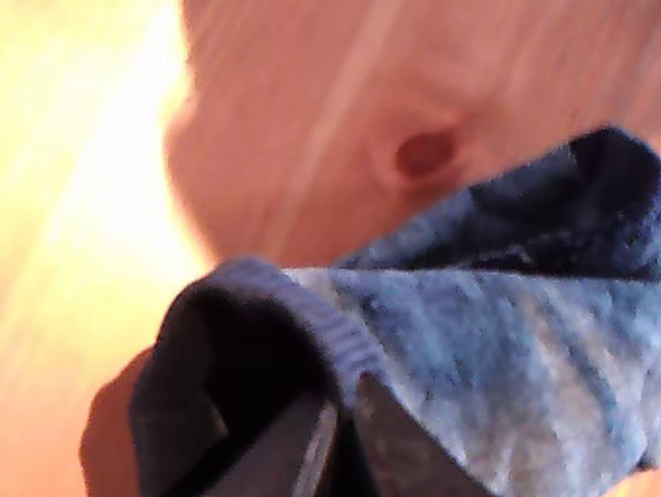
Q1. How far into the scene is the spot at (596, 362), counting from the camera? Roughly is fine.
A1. ~17 centimetres

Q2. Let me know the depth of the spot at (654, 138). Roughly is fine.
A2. ~24 centimetres

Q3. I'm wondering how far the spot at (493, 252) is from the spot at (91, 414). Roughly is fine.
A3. ~10 centimetres

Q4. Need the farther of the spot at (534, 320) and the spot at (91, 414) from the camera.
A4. The spot at (91, 414)

